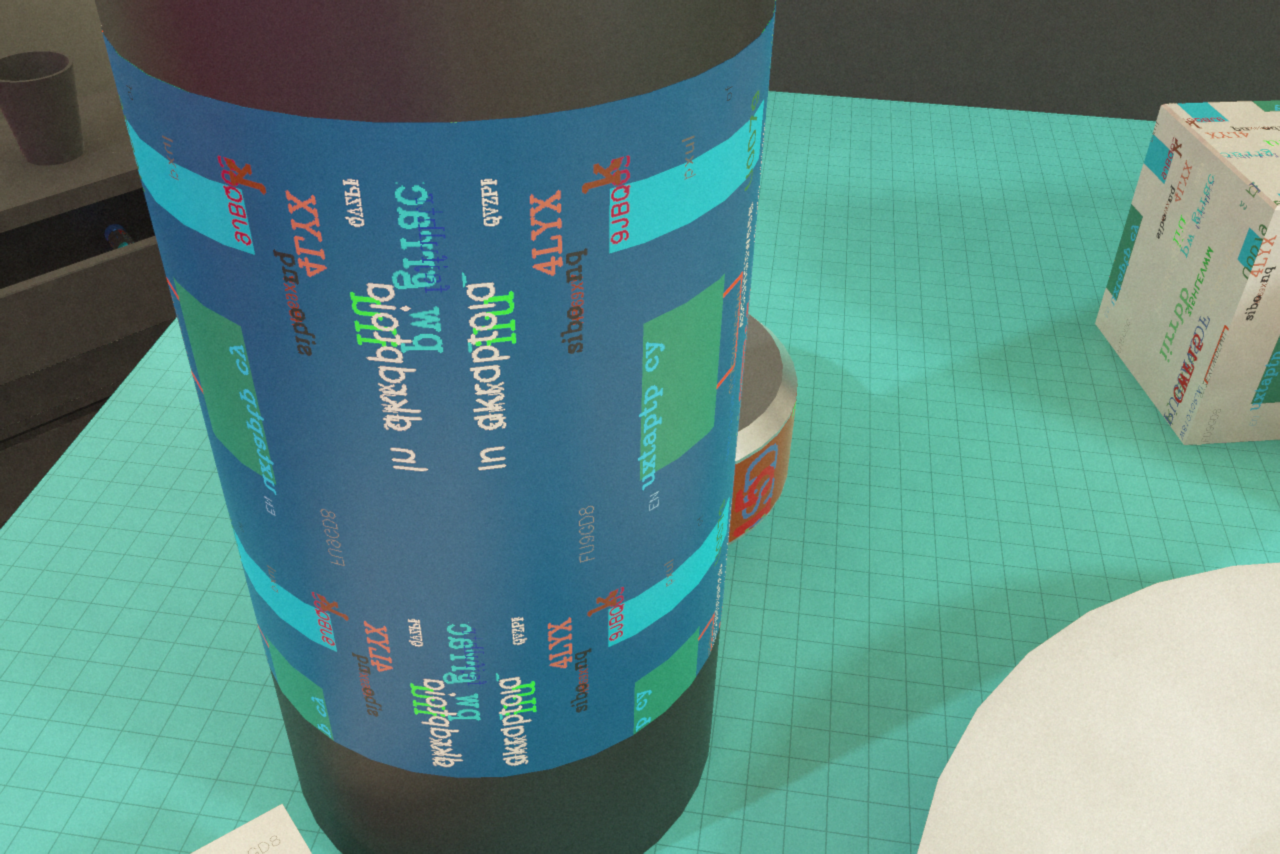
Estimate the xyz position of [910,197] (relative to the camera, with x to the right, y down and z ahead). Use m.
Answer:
(0.101, -0.085, 0.448)

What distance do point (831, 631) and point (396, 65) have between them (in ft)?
0.623

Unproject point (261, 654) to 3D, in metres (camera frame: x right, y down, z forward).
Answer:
(-0.085, 0.051, 0.270)

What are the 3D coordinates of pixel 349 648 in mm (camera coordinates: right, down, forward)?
(-44, 34, 184)

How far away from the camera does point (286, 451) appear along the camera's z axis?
0.533 ft

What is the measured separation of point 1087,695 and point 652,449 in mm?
124

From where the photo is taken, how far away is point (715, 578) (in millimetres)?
208

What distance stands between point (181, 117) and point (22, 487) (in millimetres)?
1063

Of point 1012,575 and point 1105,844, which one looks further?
point 1012,575

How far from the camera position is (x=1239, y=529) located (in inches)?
12.15

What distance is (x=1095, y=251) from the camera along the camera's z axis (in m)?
0.419

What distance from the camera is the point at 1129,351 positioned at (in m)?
0.361

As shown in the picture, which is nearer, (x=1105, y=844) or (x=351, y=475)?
(x=351, y=475)

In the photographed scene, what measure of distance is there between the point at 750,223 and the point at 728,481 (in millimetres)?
48

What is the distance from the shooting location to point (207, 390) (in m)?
0.170

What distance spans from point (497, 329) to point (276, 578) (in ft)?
0.215

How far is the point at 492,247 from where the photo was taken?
13.8cm

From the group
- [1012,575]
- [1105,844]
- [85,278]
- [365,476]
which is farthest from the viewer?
[85,278]

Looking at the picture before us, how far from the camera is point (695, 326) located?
6.40 inches

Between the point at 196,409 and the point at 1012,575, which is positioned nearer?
the point at 1012,575

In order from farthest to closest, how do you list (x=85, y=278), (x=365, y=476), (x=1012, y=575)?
(x=85, y=278) → (x=1012, y=575) → (x=365, y=476)

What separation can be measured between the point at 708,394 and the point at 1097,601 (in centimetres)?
15.8

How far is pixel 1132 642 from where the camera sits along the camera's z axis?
25.0 centimetres
